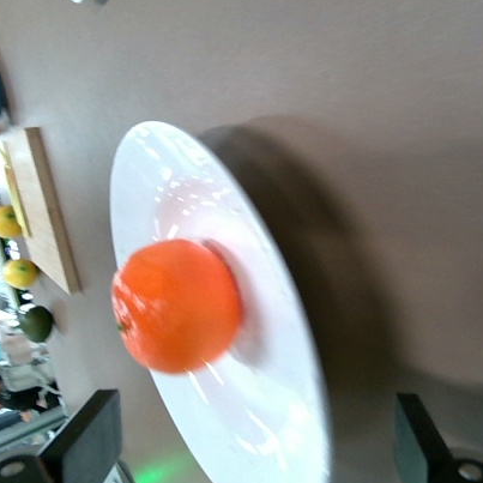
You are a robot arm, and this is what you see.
(1) Given the fingertips' 0.1 m straight-line range, does the orange located at (177, 313) lie in range? True or false?
Solution: True
(2) Is the plate located at (249, 412) right or left of the gripper's fingertips from this viewpoint?
Solution: Left
(3) Image question: is the plate located at (249, 412) up or down from the orange located at (177, 313)?
Solution: Down
(4) Is 0.07 m forward too short, in the sense that the gripper's fingertips would stop short of the plate located at (249, 412)? True or false?
Solution: True
